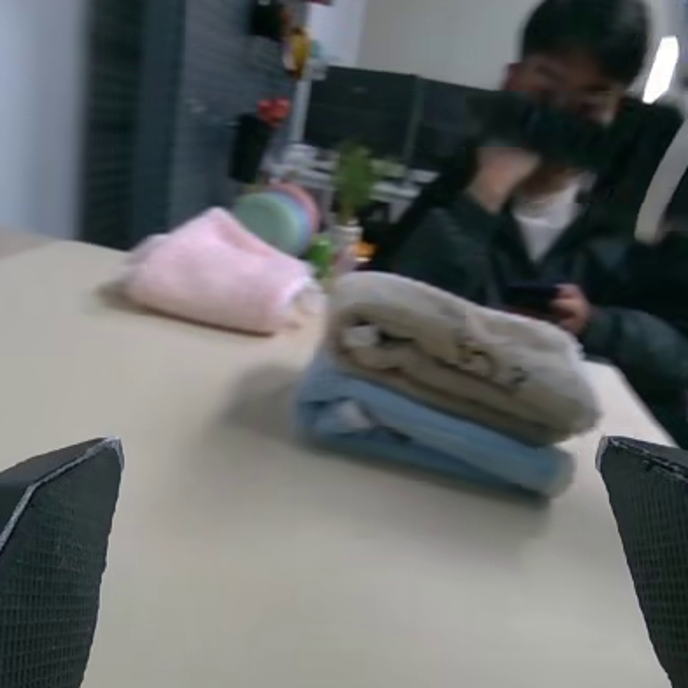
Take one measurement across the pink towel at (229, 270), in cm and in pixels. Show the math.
Actual size ~ 14.9 cm
Opposite edges: (139, 248), (306, 289)
Apparent size = sqrt((306 - 139)**2 + (289 - 248)**2) = 172 px
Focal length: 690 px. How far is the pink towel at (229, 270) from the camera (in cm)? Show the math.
Depth = focal length * actual size / apparent size = 690 * 14.9 / 172 = 59.8 cm
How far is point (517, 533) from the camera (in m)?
0.341
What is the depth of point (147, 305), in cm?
56.7
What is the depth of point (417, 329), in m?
0.375
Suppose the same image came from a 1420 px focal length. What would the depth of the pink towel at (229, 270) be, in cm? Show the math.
Depth = focal length * actual size / apparent size = 1420 * 14.9 / 172 = 123.0 cm
